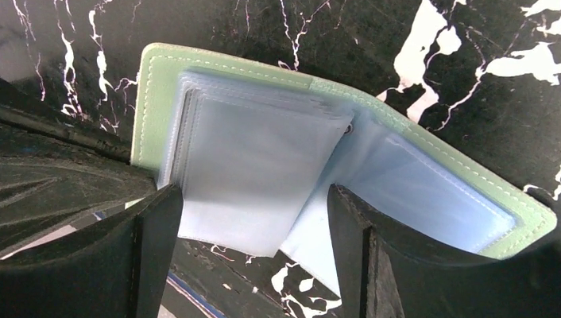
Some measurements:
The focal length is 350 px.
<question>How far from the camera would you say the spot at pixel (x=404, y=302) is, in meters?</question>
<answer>Approx. 0.068 m</answer>
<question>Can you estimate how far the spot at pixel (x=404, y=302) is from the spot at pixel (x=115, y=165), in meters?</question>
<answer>Approx. 0.108 m</answer>
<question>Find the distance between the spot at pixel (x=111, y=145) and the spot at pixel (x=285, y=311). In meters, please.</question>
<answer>Approx. 0.160 m</answer>
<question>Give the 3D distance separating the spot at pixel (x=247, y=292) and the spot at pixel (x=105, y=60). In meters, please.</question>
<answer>Approx. 0.181 m</answer>
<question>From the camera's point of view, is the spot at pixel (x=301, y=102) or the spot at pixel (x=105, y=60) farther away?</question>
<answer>The spot at pixel (x=105, y=60)</answer>
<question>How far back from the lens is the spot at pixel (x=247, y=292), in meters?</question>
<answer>Approx. 0.245 m</answer>
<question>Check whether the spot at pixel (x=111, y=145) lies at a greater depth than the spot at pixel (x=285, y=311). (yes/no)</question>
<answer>No</answer>
